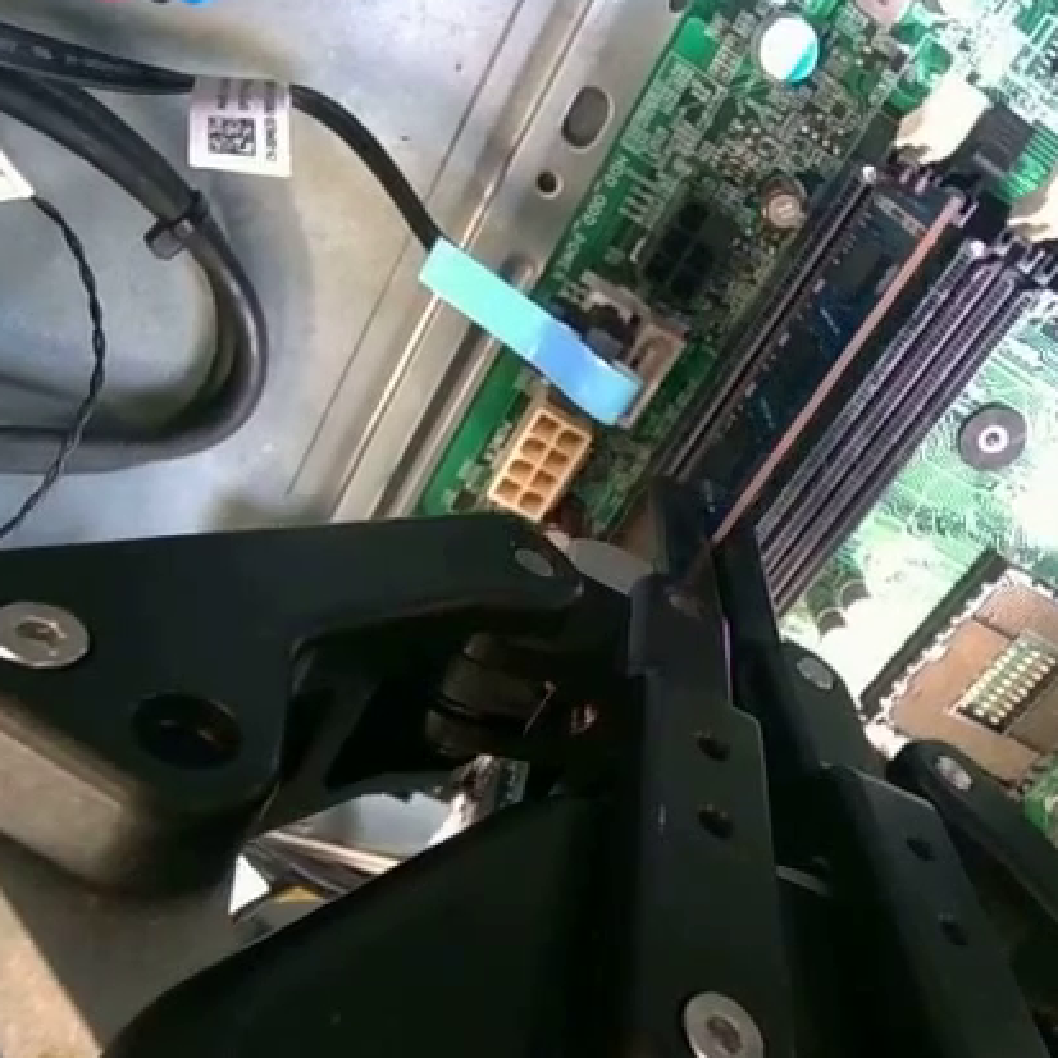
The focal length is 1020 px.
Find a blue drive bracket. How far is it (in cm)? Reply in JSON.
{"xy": [600, 385], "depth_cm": 14.6}
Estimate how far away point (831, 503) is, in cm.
17.5
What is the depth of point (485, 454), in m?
0.17
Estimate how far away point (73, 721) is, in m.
0.07
